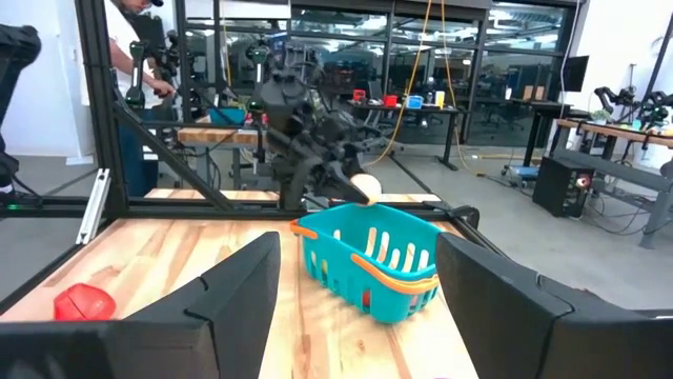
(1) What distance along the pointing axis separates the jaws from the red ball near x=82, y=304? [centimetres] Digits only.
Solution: 21.5
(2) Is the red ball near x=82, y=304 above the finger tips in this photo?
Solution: no
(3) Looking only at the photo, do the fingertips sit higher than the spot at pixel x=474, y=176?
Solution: no
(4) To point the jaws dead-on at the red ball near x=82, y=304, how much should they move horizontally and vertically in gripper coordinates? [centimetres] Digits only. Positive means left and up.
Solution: (30.0, -20.3)
